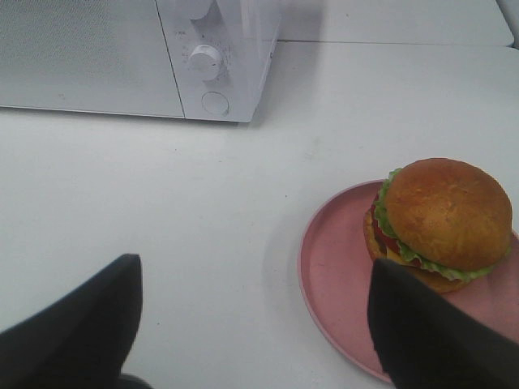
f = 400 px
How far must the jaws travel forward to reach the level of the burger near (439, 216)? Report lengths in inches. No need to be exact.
Around 7in

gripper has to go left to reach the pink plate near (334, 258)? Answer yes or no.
No

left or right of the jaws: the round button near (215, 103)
Left

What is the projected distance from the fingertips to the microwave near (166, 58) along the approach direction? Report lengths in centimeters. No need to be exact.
Around 40cm

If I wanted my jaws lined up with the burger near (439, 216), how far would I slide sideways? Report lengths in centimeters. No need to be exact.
14cm to the right

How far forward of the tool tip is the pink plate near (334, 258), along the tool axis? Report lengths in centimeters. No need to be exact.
Around 24cm

